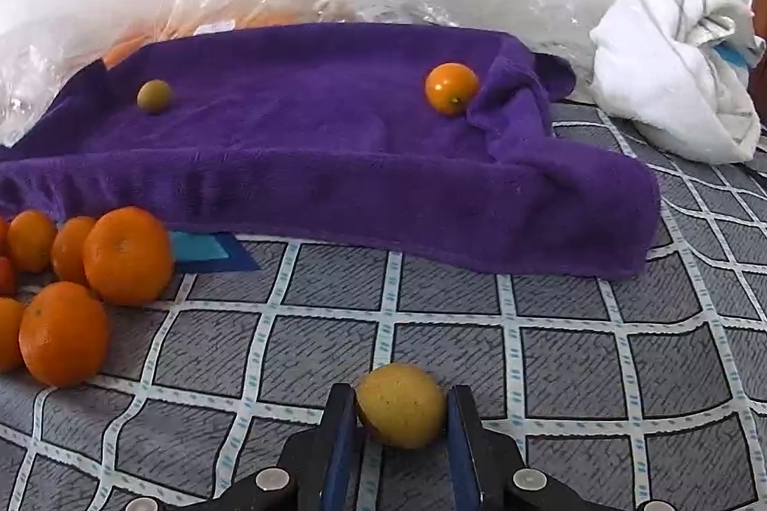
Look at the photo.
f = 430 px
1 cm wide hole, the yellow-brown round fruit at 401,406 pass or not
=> No
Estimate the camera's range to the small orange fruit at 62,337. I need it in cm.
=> 11.8 cm
